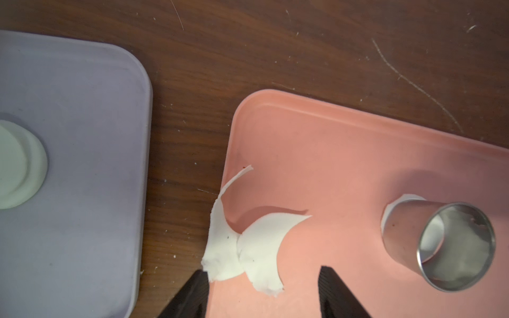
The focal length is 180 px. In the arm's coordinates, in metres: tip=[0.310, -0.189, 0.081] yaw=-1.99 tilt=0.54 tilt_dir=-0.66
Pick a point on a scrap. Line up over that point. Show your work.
Scrap: pixel (247, 247)
Where the gripper would land: (244, 235)
Offset right in the image ~ 0.002 m
Offset up in the image ~ -0.009 m
Image right, in the arm's axes = (cos(yaw), sin(yaw)) = (cos(-1.99), sin(-1.99)) = (-0.407, -0.913)
Image up, in the arm's axes = (-sin(yaw), cos(yaw)) = (0.913, -0.407)
Move = offset right * image right + offset up * image up = 0.002 * (-0.407, -0.913) + (-0.009) * (0.913, -0.407) = (-0.009, 0.002) m
New position = tip + move = (0.310, -0.189) + (-0.009, 0.002) = (0.301, -0.187) m
Distance to move = sqrt((-0.009)**2 + 0.002**2) = 0.009 m
Lined up already (within 0.02 m)? 0.009 < 0.02, so yes
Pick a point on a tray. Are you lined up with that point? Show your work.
Tray: pixel (330, 165)
Where the gripper would land: (244, 235)
Offset right in the image ~ 0.085 m
Offset up in the image ~ 0.059 m
Image right, in the arm's axes = (cos(yaw), sin(yaw)) = (cos(-1.99), sin(-1.99)) = (-0.407, -0.913)
Image up, in the arm's axes = (-sin(yaw), cos(yaw)) = (0.913, -0.407)
Move = offset right * image right + offset up * image up = 0.085 * (-0.407, -0.913) + 0.059 * (0.913, -0.407) = (0.019, -0.102) m
New position = tip + move = (0.310, -0.189) + (0.019, -0.102) = (0.329, -0.291) m
Distance to move = sqrt(0.019**2 + (-0.102)**2) = 0.104 m
Lined up (within 0.02 m)? 0.104 >= 0.02, so no
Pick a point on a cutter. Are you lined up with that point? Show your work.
Cutter: pixel (402, 231)
Where the gripper would land: (244, 235)
Offset right in the image ~ 0.144 m
Offset up in the image ~ 0.002 m
Image right, in the arm's axes = (cos(yaw), sin(yaw)) = (cos(-1.99), sin(-1.99)) = (-0.407, -0.913)
Image up, in the arm's axes = (-sin(yaw), cos(yaw)) = (0.913, -0.407)
Move = offset right * image right + offset up * image up = 0.144 * (-0.407, -0.913) + 0.002 * (0.913, -0.407) = (-0.057, -0.132) m
New position = tip + move = (0.310, -0.189) + (-0.057, -0.132) = (0.253, -0.321) m
Distance to move = sqrt((-0.057)**2 + (-0.132)**2) = 0.144 m
Lined up (within 0.02 m)? 0.144 >= 0.02, so no
